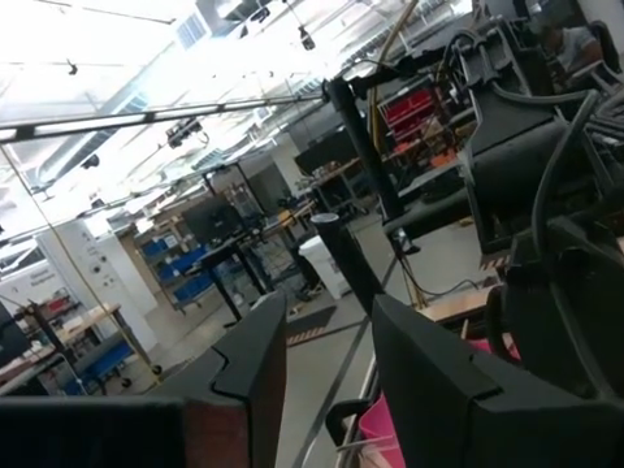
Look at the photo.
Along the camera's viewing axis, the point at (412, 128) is 5.0m out.
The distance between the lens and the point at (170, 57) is 4.4m.
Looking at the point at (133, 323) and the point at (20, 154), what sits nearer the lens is the point at (20, 154).
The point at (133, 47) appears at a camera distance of 4.2m.
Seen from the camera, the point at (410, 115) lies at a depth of 5.0m.
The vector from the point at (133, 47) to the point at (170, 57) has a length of 0.4m.
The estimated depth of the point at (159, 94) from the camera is 4.7m.
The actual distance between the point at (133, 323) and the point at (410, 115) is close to 4.2m.
